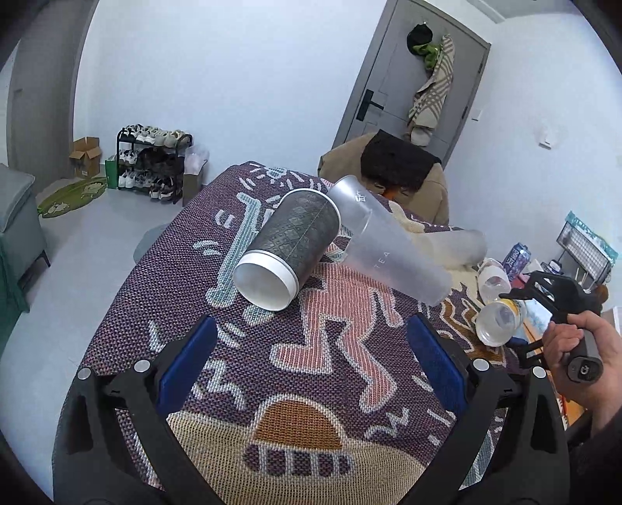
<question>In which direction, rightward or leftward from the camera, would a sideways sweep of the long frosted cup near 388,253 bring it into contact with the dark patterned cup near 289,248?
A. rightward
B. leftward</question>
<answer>B</answer>
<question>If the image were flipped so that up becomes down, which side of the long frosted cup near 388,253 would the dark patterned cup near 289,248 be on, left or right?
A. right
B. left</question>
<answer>B</answer>
